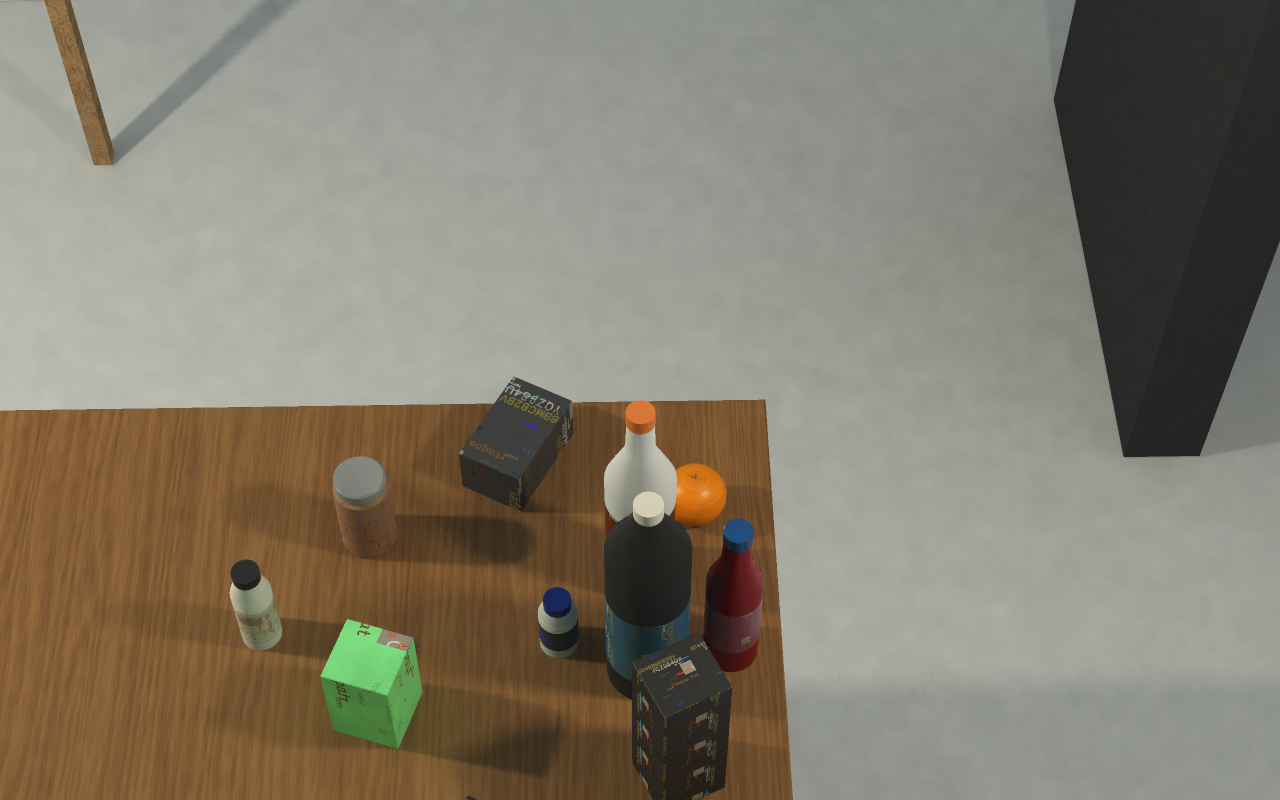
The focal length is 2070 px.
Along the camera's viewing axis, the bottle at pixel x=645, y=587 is 2.03 m out.
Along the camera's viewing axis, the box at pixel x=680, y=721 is 1.98 m out.
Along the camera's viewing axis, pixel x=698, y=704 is 1.97 m out.
